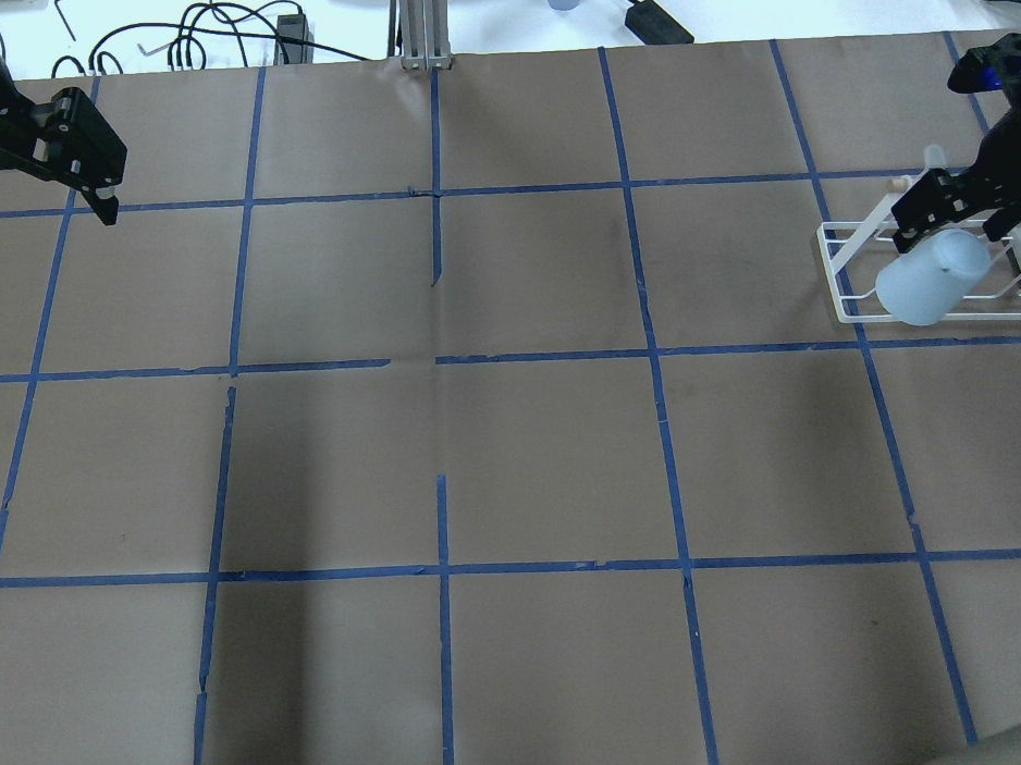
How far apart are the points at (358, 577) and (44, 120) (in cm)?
52.0
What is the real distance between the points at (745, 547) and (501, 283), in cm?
39.7
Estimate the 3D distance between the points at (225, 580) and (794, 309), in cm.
71.0
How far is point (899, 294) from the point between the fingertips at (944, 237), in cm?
6.7
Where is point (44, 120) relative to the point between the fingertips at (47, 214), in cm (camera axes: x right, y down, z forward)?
4.4, -3.6, -9.3
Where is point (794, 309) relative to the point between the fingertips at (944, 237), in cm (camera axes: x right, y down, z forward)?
-7.1, 5.7, 15.3
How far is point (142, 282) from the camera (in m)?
0.950
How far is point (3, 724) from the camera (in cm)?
74.7
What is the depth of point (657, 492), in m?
0.806
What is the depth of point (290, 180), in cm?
100.0
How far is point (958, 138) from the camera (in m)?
0.972
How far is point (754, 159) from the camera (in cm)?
97.7
